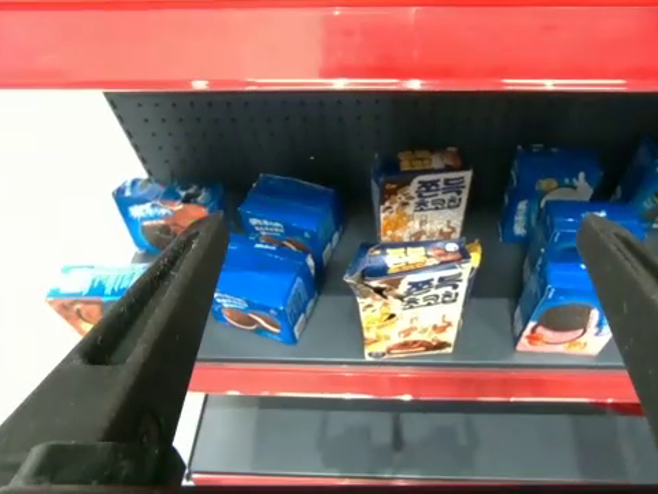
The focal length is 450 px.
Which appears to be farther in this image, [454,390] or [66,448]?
[454,390]

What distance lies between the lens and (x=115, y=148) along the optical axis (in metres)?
0.667

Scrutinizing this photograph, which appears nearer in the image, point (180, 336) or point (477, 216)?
point (180, 336)

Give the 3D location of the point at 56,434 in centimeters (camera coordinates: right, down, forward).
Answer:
(-3.9, 2.7, 6.7)

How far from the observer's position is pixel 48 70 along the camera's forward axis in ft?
0.777

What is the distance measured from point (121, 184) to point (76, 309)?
0.674 feet

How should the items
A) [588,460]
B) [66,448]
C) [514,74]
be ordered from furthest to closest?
[588,460]
[514,74]
[66,448]

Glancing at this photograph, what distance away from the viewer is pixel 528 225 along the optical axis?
58.3 cm

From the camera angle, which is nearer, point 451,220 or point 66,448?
point 66,448

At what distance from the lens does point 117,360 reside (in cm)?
8.4

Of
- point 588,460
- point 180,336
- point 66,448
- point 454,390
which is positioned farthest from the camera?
point 588,460

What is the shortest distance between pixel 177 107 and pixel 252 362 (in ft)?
1.141

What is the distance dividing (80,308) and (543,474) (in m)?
0.799

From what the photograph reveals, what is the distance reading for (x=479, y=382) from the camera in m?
0.531

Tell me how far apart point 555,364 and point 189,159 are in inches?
22.33

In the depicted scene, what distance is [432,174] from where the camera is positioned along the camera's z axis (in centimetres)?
50.2

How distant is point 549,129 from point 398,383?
1.254 feet

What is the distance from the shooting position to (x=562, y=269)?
0.436 meters

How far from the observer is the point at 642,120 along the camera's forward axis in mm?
538

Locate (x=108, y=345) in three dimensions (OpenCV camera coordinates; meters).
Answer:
(-0.040, 0.018, 0.085)

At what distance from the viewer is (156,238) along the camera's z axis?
65.9cm

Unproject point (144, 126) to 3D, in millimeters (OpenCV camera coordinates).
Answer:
(-251, -165, 637)

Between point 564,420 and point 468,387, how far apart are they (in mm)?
443
